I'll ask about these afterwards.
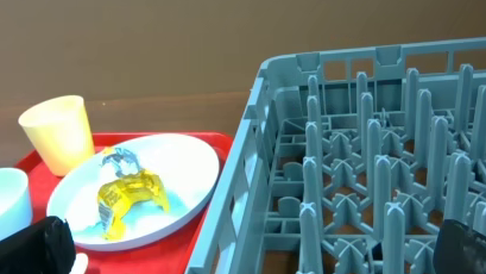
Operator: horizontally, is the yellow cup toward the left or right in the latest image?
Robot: left
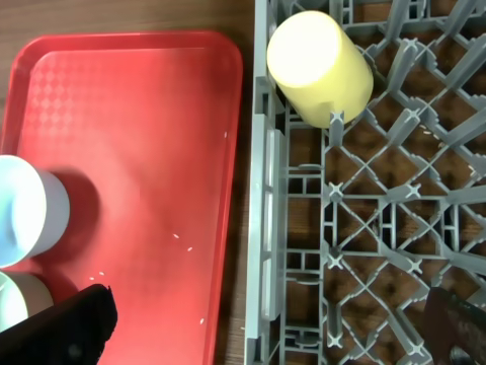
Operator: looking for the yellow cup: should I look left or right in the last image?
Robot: right
